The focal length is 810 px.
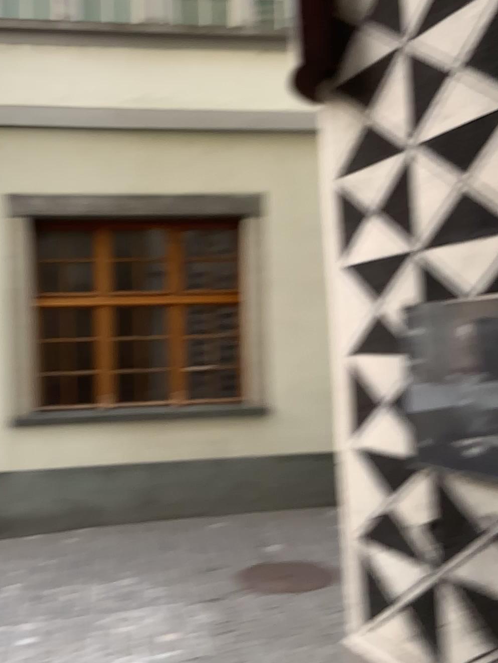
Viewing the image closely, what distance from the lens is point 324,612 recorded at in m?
4.91

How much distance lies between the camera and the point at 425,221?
1973 millimetres

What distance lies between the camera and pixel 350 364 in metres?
2.30

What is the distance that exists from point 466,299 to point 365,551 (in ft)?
2.69

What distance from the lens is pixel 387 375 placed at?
2137mm

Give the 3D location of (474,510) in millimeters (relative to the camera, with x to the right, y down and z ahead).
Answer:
(507, 403, 1834)

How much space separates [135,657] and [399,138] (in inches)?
132

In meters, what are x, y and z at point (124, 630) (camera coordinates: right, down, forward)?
(-0.73, 1.76, 4.79)

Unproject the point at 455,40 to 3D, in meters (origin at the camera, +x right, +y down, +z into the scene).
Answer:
(0.47, -0.66, 1.84)

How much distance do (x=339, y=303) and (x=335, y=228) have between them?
229 mm

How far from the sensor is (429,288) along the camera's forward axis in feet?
6.45

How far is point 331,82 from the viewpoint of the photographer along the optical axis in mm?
2376

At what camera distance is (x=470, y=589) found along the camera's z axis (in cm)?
185

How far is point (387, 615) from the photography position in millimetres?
2200

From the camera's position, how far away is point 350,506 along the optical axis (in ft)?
7.54
